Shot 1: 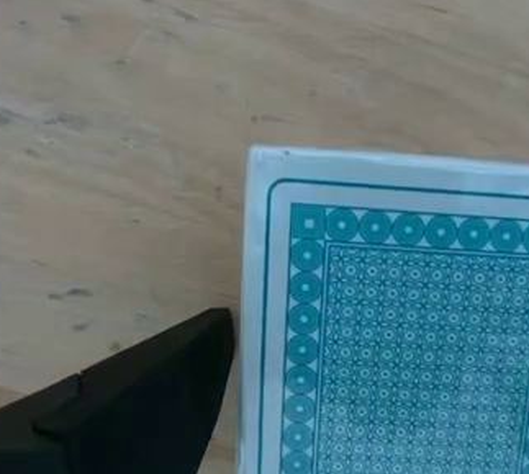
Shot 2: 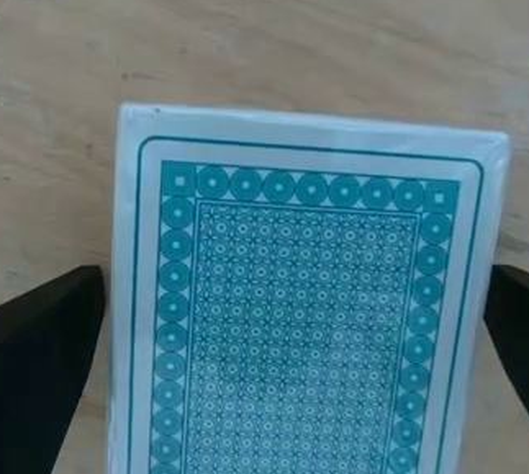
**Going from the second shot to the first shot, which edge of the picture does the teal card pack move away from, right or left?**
left

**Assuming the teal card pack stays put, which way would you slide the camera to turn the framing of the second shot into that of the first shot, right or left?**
left

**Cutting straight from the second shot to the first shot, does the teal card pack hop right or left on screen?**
right

